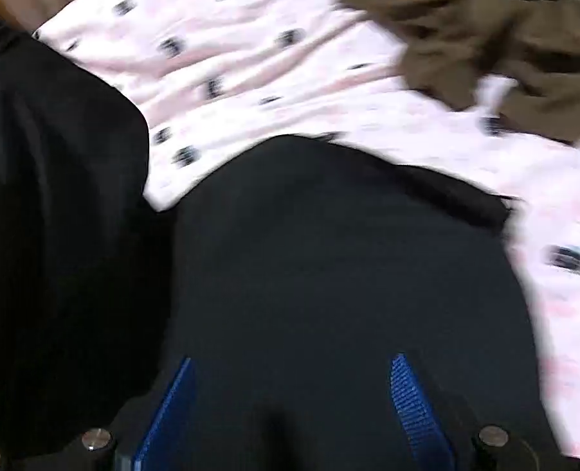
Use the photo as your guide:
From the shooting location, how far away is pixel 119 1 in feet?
1.791

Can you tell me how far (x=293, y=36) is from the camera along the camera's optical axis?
0.529 meters

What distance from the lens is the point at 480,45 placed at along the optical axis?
35.0 cm

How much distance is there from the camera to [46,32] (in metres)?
0.529

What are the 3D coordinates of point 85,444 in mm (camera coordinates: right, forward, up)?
(-46, 71, -46)

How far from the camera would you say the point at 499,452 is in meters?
0.067

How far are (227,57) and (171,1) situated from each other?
170mm

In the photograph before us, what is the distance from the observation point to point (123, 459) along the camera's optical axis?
7.0 centimetres

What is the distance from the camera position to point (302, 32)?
530 millimetres

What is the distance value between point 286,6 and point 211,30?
12.4 centimetres

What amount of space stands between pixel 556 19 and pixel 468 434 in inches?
18.84

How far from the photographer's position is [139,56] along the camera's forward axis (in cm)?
55.9

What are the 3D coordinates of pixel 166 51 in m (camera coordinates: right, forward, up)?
(-0.196, 0.560, 0.293)

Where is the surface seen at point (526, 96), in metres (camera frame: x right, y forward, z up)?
(0.248, 0.345, 0.149)

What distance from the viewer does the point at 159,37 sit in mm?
558
